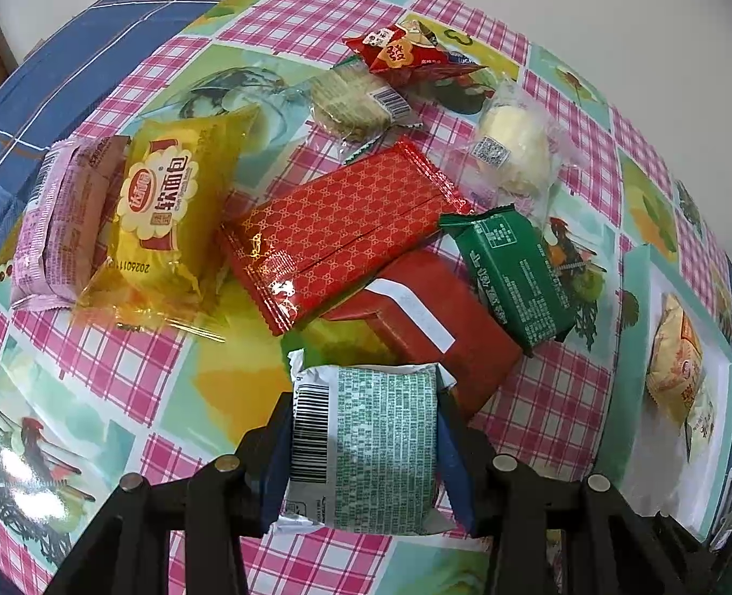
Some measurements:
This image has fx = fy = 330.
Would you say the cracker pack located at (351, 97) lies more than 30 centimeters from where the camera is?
No.
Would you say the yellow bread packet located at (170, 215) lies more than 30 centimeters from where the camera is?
No.
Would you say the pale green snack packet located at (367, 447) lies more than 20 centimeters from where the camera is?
No.
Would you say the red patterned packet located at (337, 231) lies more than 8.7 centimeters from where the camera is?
Yes.
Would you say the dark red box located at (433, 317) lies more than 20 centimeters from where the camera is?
No.
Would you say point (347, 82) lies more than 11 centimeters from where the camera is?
Yes.
